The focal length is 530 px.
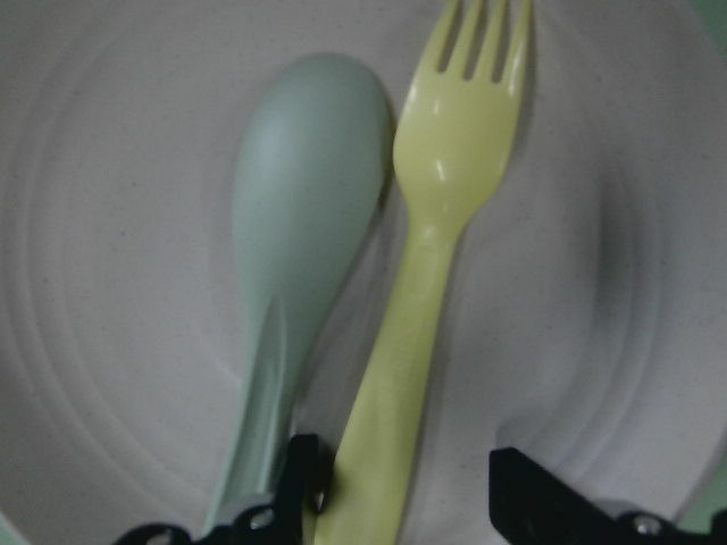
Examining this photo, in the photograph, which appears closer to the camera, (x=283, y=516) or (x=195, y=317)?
(x=283, y=516)

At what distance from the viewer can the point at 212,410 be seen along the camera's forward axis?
0.519 feet

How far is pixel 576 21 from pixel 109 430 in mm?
173

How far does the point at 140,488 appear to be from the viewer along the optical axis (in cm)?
16.0

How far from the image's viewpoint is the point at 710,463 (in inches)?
5.21

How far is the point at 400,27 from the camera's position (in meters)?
0.135

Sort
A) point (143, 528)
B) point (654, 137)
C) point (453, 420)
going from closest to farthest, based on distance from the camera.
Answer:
point (143, 528), point (654, 137), point (453, 420)

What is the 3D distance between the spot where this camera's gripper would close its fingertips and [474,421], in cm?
2.6

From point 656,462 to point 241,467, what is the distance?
0.361 ft

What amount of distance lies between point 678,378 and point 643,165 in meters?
0.054

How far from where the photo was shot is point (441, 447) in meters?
0.153

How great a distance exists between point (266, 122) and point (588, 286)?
96 millimetres

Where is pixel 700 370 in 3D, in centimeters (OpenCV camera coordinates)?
(8.2, 2.4, 12.9)

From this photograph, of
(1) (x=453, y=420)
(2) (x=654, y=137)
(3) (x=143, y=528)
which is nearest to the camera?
(3) (x=143, y=528)

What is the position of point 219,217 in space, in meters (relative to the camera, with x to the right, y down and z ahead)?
(-0.041, -0.016, 0.149)

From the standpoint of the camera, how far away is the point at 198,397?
0.158 metres

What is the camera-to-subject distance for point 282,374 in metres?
0.148

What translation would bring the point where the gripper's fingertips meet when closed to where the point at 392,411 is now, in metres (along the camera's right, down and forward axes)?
(-0.005, -0.020, -0.016)

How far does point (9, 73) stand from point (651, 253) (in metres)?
0.168

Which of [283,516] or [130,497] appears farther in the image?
[130,497]

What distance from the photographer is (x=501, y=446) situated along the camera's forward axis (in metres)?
0.149

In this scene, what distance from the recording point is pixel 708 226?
126 millimetres

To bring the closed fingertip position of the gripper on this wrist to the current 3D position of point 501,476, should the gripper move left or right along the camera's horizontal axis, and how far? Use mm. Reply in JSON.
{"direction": "right", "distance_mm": 24}

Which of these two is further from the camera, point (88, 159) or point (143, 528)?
point (88, 159)

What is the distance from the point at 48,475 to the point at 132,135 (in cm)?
10.2

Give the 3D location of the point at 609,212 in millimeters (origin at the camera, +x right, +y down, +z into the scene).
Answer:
(63, -16, 135)
